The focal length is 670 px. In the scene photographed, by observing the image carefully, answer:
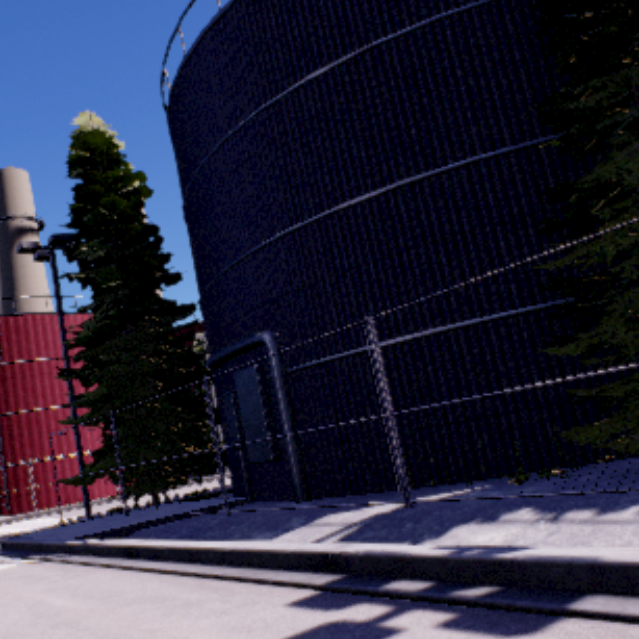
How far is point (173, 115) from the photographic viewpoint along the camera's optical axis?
20086mm

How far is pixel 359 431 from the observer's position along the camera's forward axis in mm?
14156

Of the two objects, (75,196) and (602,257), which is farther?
(75,196)

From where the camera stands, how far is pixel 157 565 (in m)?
9.33

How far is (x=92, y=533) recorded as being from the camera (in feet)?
46.2

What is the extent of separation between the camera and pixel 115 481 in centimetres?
2083

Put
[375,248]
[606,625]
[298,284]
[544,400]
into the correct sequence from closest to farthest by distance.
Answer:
1. [606,625]
2. [544,400]
3. [375,248]
4. [298,284]

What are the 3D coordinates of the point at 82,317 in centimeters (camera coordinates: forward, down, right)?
(4282, -12, -1592)

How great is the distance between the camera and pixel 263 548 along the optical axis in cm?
784

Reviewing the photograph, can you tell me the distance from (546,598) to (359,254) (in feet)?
33.0

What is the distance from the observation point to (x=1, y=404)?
1507 inches

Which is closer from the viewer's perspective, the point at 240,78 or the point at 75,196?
the point at 240,78

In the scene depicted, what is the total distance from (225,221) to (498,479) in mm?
9187

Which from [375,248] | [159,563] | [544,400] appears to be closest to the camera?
[159,563]

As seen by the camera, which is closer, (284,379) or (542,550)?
(542,550)

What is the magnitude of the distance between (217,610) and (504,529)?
381cm

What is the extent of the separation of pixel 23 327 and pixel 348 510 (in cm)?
3427

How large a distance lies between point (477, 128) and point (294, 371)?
20.9 feet

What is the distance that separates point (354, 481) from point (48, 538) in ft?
24.3

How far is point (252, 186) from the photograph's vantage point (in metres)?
16.2

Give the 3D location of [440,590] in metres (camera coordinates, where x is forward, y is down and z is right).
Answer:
(5.52, 2.21, 0.96)

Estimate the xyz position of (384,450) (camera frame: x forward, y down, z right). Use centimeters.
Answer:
(1380, 270, 125)

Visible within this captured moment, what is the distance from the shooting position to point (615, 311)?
11.5 metres
